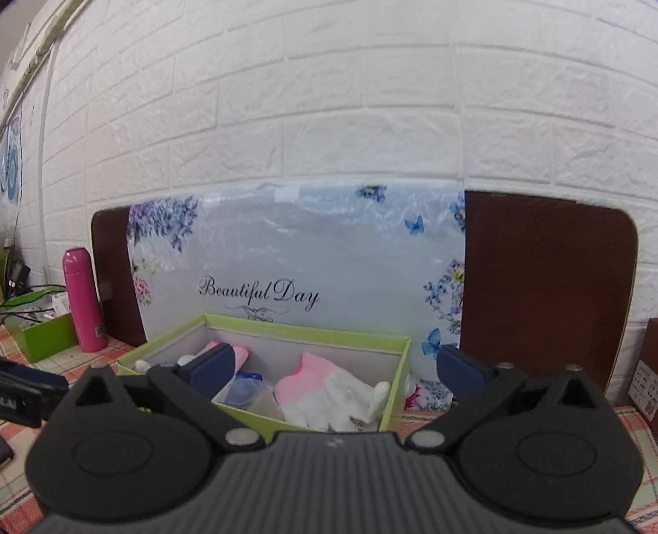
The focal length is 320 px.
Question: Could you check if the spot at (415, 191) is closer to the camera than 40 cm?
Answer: yes

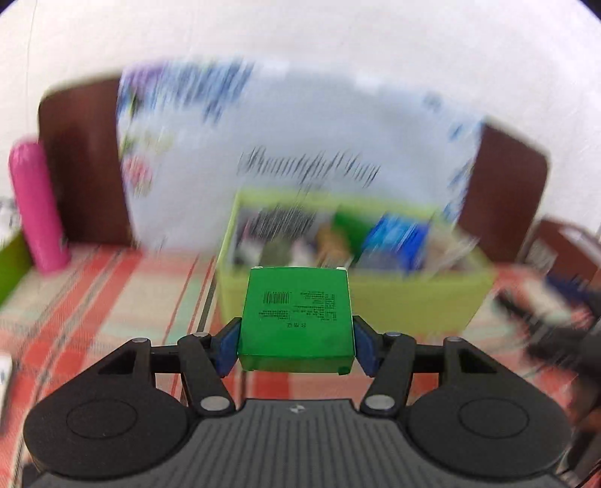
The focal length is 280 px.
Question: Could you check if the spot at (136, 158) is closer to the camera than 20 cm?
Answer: no

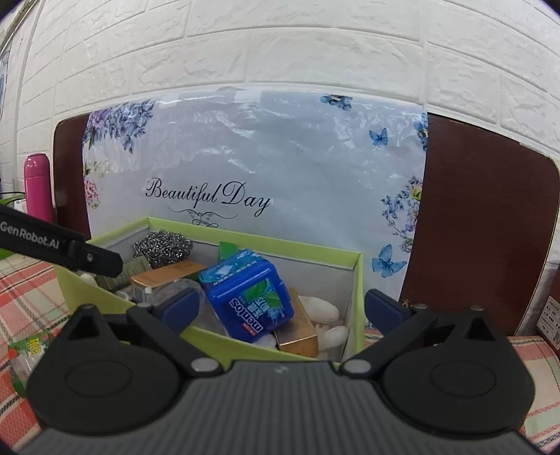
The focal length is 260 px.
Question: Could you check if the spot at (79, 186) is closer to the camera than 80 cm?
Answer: yes

